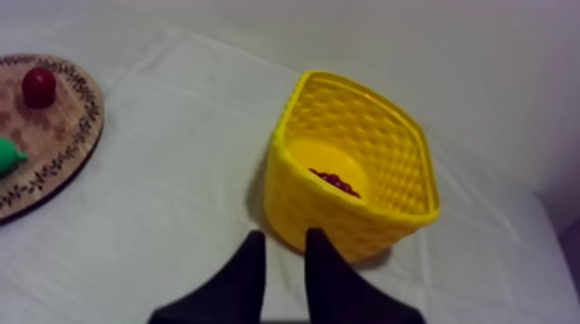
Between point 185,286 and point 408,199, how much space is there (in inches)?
10.26

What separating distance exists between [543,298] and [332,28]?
63.5 cm

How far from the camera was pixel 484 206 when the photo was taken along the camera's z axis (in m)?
0.566

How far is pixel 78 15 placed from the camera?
49.1 centimetres

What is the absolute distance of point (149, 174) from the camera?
336 mm

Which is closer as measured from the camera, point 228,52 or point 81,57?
point 81,57

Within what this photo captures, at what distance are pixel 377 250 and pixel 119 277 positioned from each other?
0.816 ft

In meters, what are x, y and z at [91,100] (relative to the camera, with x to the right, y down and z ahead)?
(-0.261, -0.079, 0.356)

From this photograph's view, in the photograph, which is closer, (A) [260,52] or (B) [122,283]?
(B) [122,283]

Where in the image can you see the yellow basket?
[362, 94]

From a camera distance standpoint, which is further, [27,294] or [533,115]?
[533,115]

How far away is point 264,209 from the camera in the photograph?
35.1 cm

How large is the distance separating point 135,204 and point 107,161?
6.6 cm

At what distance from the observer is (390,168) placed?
44.8 cm

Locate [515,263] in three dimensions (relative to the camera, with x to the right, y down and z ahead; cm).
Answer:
(38.4, 17.9, 48.9)

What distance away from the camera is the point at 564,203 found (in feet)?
2.573

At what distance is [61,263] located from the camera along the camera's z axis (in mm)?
228

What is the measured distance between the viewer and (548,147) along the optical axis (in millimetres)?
680
